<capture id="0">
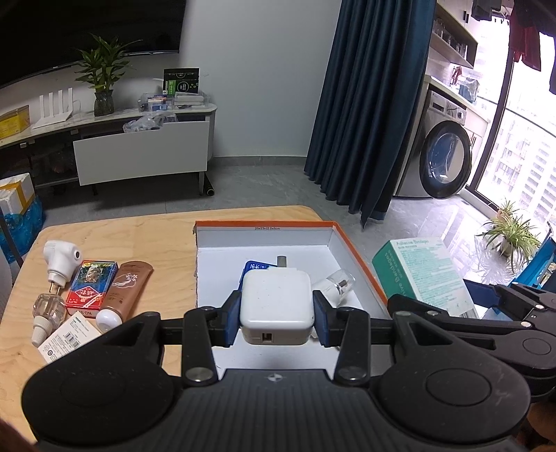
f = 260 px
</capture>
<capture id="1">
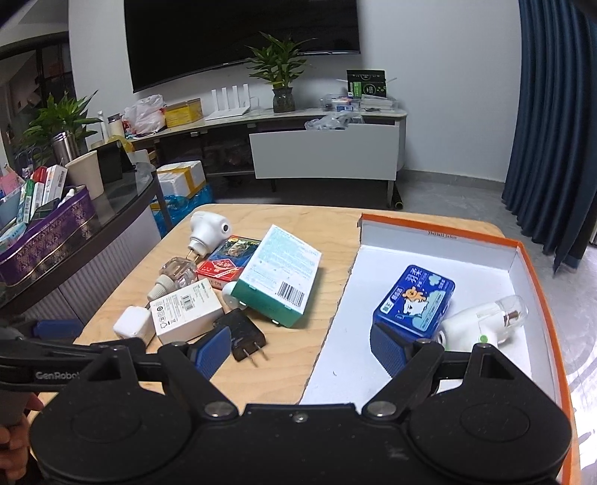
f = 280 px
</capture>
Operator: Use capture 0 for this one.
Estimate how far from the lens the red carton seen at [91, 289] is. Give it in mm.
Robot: 271 millimeters.
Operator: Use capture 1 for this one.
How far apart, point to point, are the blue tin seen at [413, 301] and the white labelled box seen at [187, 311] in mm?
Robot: 227 millimeters.
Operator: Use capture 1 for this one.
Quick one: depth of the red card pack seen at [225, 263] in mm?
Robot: 347 millimeters.
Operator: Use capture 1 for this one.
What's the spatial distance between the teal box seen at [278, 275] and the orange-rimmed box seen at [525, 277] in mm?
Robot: 295 millimeters.
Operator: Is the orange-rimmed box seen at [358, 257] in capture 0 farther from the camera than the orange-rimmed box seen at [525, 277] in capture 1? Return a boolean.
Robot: True
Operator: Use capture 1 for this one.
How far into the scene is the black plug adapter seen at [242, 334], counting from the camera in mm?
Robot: 250 millimeters.
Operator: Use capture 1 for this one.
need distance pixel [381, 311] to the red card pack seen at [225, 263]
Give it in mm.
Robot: 202 millimeters.
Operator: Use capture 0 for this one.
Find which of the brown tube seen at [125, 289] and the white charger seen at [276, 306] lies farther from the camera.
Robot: The brown tube.
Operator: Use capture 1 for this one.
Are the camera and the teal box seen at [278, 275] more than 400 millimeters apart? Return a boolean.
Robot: False
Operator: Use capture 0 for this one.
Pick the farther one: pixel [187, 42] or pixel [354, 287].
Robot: Pixel [187, 42].
